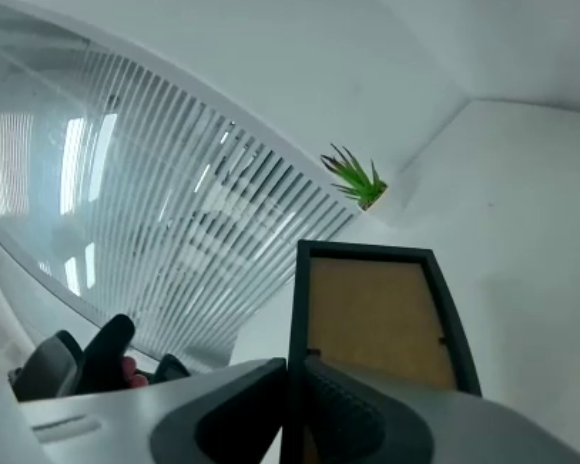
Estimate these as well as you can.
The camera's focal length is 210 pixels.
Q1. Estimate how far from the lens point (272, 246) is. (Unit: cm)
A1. Point (272, 246) sits about 50.3 cm away.

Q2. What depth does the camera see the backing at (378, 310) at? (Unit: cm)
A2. 10.7 cm.

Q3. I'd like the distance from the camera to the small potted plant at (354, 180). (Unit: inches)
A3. Roughly 11.7 in.

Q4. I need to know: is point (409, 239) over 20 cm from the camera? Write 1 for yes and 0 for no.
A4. 1

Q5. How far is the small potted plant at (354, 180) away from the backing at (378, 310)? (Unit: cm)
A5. My estimate is 22.8 cm.

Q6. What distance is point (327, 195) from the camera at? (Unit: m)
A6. I'd say 0.442 m.

